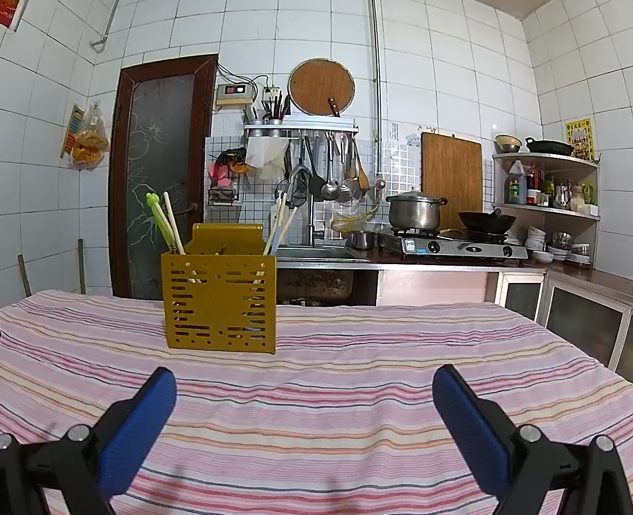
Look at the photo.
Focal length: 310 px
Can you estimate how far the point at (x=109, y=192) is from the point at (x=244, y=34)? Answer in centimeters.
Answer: 125 centimeters
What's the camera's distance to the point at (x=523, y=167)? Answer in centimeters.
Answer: 159 centimeters
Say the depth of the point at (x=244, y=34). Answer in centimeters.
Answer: 150 centimeters
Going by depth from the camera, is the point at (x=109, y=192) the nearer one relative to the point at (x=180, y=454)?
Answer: no
